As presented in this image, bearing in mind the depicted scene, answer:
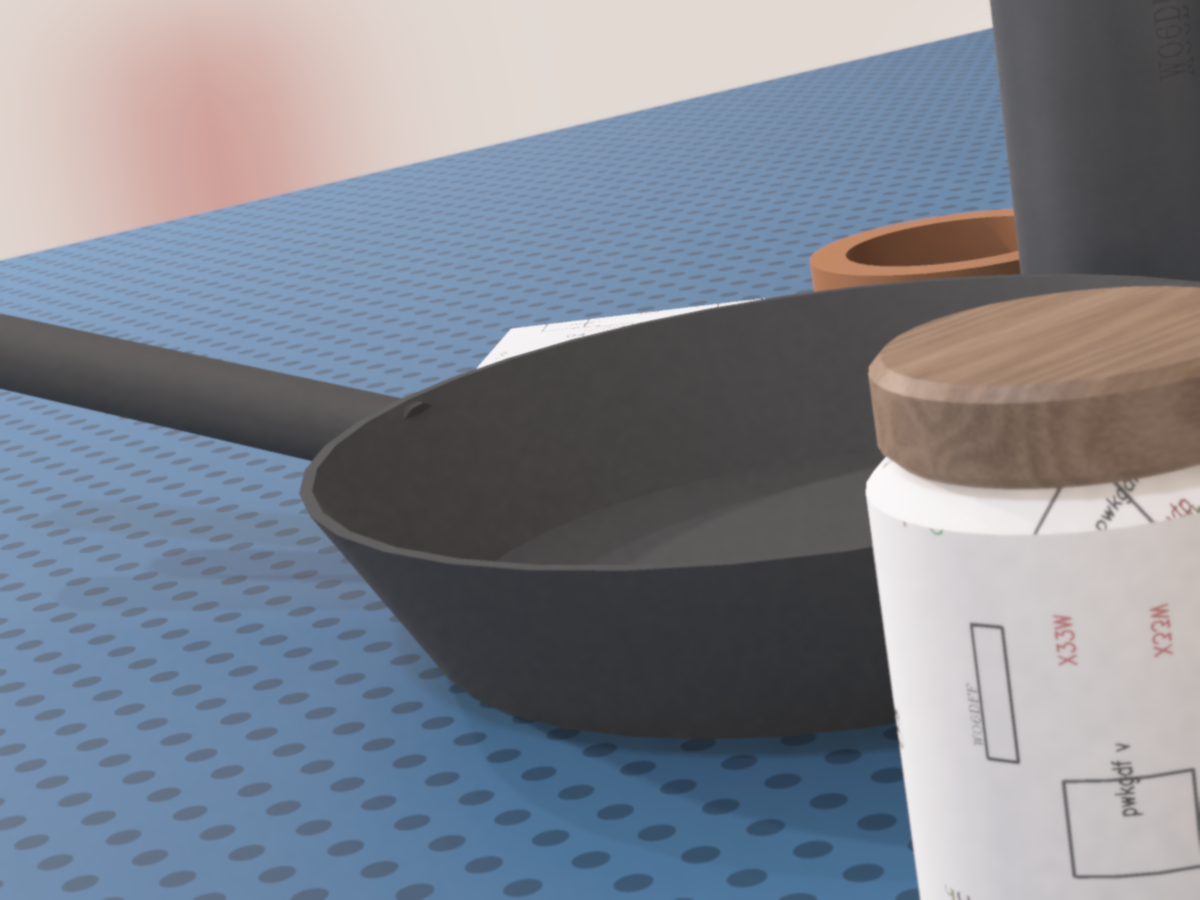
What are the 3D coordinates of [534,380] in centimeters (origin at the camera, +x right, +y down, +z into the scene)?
(-1.8, -1.9, 64.9)

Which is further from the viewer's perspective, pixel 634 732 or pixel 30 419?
pixel 30 419

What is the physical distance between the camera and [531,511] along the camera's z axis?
0.630m

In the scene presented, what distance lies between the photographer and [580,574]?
0.457 m

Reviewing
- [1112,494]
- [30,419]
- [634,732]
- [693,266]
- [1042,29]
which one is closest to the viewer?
[1112,494]

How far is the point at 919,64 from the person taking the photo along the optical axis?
1525 millimetres

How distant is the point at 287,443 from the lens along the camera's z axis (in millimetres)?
634

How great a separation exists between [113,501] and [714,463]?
0.683 feet

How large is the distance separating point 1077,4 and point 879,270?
0.480ft

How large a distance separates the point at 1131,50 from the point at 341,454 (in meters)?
0.253

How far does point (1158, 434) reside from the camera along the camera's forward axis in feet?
1.061

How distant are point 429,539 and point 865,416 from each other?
0.445 ft

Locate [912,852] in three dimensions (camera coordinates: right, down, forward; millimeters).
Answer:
(55, 71, 419)

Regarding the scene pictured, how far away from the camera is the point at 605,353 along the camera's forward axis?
0.661 m

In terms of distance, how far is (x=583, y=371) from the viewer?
0.657 m

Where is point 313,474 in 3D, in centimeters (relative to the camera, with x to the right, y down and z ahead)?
(-6.7, 0.6, 56.1)

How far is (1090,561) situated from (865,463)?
1.051 ft

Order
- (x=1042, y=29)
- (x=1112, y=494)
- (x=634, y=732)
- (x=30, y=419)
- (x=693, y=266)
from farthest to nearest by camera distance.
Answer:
1. (x=693, y=266)
2. (x=30, y=419)
3. (x=1042, y=29)
4. (x=634, y=732)
5. (x=1112, y=494)

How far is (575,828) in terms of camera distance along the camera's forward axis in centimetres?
45.2

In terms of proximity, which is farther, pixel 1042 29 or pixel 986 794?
pixel 1042 29

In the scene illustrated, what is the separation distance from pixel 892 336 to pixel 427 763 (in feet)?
0.736

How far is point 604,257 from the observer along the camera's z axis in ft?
3.390
